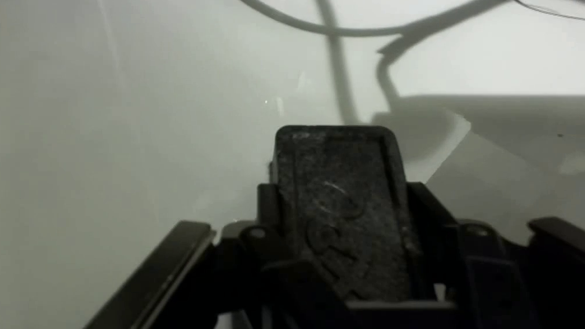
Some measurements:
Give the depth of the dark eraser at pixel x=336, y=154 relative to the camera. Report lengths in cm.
approx. 16.4 cm
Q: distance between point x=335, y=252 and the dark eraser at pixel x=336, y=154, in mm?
approx. 41 mm
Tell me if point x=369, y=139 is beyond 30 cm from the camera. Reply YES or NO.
NO
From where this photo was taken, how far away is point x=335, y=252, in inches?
approx. 5.4 in
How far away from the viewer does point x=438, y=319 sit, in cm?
approx. 9.5 cm
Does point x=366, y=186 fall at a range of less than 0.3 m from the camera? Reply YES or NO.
YES
